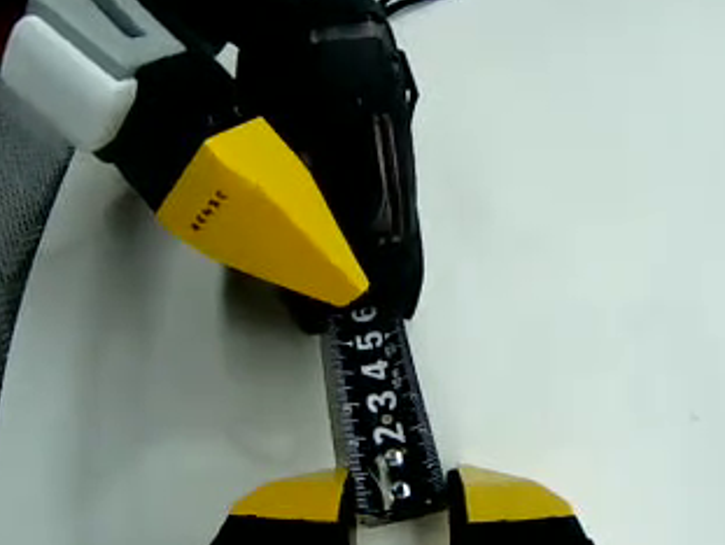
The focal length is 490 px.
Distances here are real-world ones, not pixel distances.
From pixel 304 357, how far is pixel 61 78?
0.108 meters

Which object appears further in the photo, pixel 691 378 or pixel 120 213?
pixel 120 213

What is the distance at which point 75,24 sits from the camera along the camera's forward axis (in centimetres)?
8.0

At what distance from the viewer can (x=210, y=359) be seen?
15.8cm

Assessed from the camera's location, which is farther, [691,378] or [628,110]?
[628,110]

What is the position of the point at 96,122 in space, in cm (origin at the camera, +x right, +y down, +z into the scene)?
(-5.5, -3.0, 8.8)

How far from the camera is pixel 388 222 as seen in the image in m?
0.122

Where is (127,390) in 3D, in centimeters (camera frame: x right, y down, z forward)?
(-8.1, 4.2, 15.4)

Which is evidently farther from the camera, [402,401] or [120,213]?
[120,213]

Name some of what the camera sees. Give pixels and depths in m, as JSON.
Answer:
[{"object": "case", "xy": [364, 157], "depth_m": 0.116}, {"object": "numbered blade", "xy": [381, 397], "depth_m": 0.122}]

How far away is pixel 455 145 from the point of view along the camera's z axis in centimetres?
20.3

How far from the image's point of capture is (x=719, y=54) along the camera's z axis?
0.769ft

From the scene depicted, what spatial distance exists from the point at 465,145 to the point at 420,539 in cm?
15.4

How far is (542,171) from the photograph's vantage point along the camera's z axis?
0.190 meters

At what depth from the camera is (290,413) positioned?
0.145 m

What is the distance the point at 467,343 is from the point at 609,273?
58 mm

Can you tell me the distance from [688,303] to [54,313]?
0.244 metres

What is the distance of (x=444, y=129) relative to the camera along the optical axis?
210 millimetres
